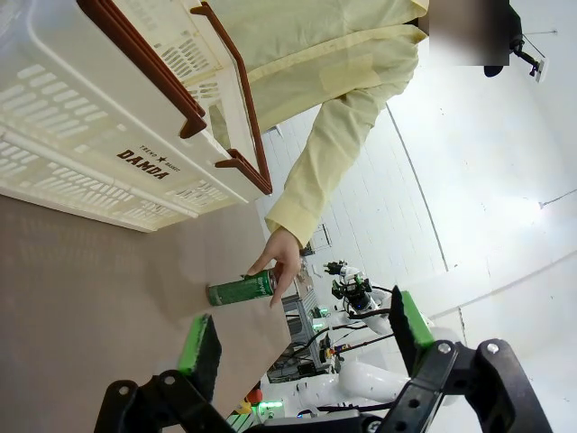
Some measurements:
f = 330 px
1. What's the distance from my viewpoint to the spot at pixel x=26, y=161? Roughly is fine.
19 cm
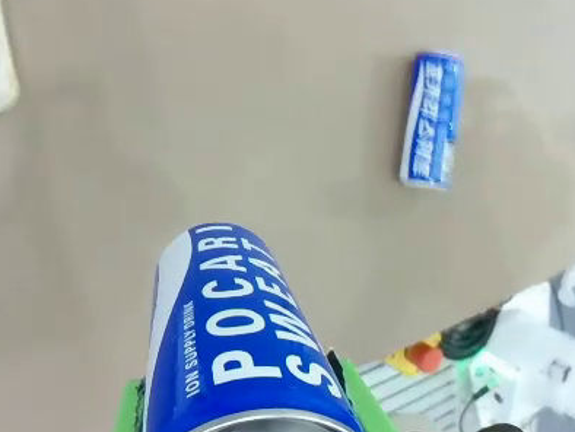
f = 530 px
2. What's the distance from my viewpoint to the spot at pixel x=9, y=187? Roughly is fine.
39 cm
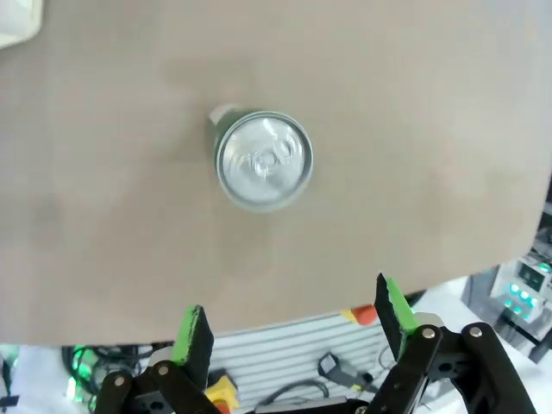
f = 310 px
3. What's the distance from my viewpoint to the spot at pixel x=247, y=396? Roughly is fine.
61 cm
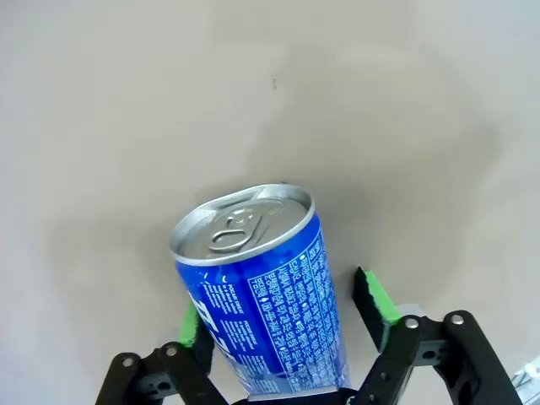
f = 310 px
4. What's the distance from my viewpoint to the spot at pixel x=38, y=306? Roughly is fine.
15 cm
